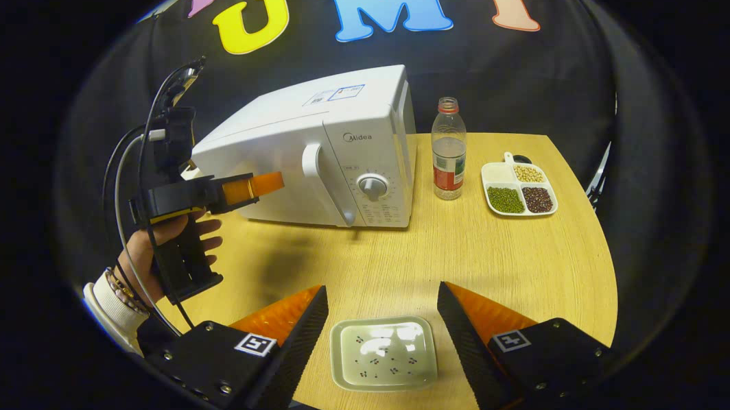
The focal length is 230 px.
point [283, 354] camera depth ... 68 millimetres
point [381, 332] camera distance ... 267 millimetres
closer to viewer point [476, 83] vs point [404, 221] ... point [404, 221]
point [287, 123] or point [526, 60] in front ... point [287, 123]
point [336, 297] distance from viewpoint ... 332 millimetres
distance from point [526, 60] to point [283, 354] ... 757 millimetres
